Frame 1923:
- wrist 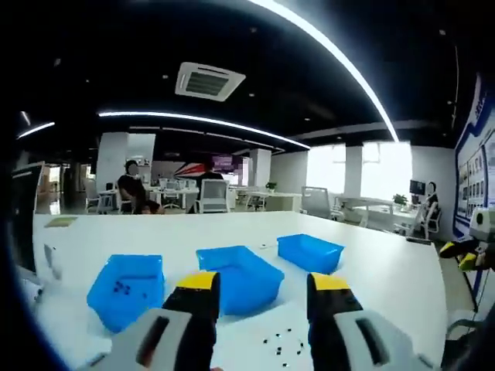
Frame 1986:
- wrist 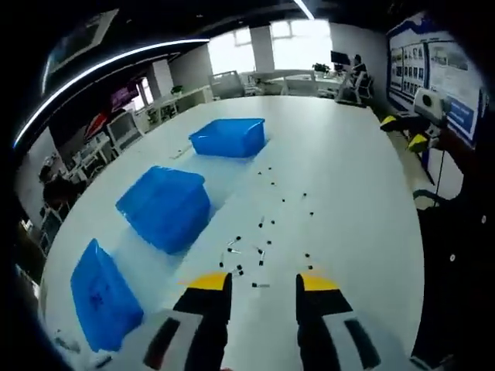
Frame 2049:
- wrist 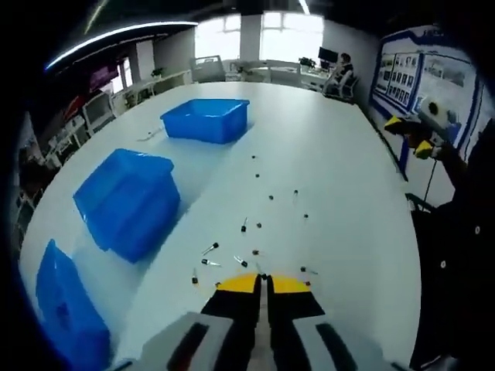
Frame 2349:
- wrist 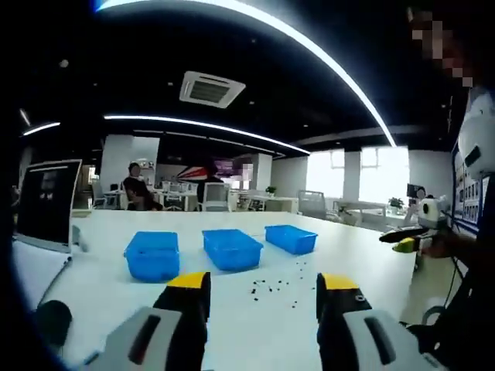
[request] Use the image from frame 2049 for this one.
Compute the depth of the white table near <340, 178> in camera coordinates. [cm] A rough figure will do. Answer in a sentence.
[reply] From the lens, the white table near <340, 178> is about 23 centimeters away.
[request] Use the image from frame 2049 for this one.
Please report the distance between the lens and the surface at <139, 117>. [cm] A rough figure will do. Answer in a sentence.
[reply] Relative to the camera, the surface at <139, 117> sits at a depth of 43 centimeters.
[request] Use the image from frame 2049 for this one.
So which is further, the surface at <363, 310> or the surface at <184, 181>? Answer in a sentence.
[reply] Measured from the camera, the farther of the surface at <363, 310> and the surface at <184, 181> is the surface at <184, 181>.
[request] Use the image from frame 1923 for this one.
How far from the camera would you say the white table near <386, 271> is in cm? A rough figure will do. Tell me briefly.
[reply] The depth of the white table near <386, 271> is 32 centimeters.
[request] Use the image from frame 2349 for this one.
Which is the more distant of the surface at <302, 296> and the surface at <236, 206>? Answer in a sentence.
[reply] From the camera's viewpoint, the farther of the surface at <302, 296> and the surface at <236, 206> is the surface at <236, 206>.
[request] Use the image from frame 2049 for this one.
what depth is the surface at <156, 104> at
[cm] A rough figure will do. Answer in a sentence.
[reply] Looking through the camera, the surface at <156, 104> is about 53 centimeters away.
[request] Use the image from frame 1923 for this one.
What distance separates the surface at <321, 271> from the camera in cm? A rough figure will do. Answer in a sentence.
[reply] Along the camera's viewing axis, the surface at <321, 271> is 34 centimeters out.
